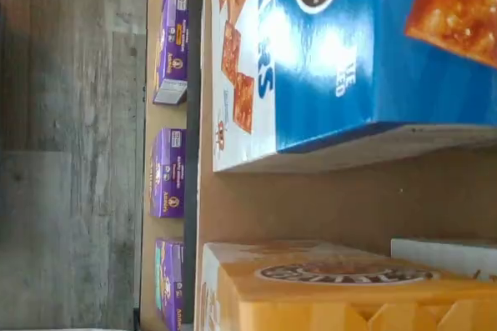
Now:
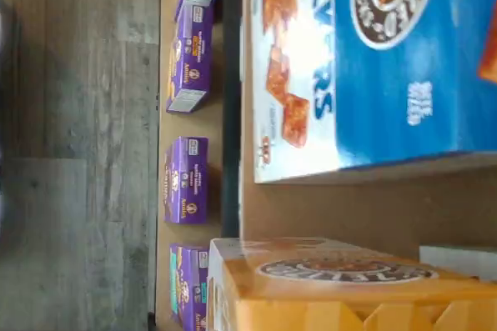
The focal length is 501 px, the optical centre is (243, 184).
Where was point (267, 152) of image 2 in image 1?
[222, 138]
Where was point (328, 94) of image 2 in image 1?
[269, 69]
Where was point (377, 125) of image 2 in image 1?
[309, 100]
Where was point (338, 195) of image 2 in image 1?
[303, 185]
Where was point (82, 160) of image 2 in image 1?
[67, 153]
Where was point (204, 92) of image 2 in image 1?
[187, 83]
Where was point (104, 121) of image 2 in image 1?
[90, 113]
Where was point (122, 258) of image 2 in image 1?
[107, 253]
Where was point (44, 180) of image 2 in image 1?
[28, 173]
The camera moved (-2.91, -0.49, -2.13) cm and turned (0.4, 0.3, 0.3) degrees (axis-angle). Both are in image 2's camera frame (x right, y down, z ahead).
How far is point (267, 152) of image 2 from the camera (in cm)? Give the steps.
In image 1: (222, 138)
Lens distortion: small
Without the rotation = (222, 138) rotated by (-0.4, -0.3, -0.3) degrees = (219, 142)
Shift in x = 219 - 267 = -48 px
Pixels from centre = 219 - 243 = -24 px
Depth = (focal length * move right - pixels from centre * move ahead) / shift = (501 * (-2.91) - (-24) * (-2.13)) / (-48) = (-1457.91 - 51.12) / (-48) = -1509.03 / (-48) = 31.4 cm
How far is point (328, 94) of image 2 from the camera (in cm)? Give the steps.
In image 1: (269, 69)
Lens distortion: small
Without the rotation = (269, 69) rotated by (-0.4, -0.3, -0.3) degrees = (266, 73)
Shift in x = 266 - 328 = -62 px
Pixels from centre = 266 - 243 = 23 px
Depth = (focal length * move right - pixels from centre * move ahead) / shift = (501 * (-2.91) - 23 * (-2.13)) / (-62) = (-1457.91 - (-48.99)) / (-62) = -1408.92 / (-62) = 22.7 cm
